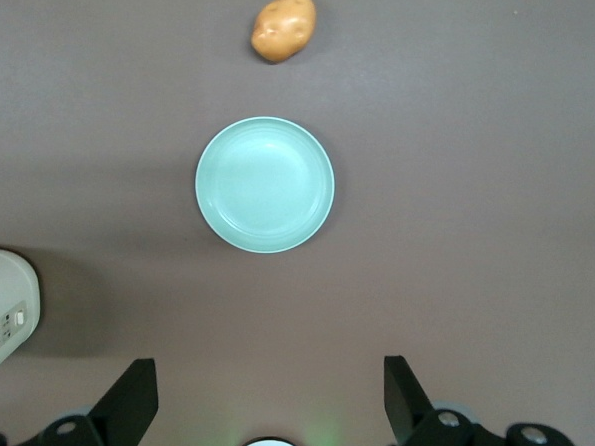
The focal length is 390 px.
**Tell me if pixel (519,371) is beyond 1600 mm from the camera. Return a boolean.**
False

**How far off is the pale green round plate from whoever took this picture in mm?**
Around 567 mm.

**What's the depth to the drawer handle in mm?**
I don't see any drawer handle in this image.

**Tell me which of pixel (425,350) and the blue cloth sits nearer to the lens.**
I can't answer that: there isn't a blue cloth in the photo.

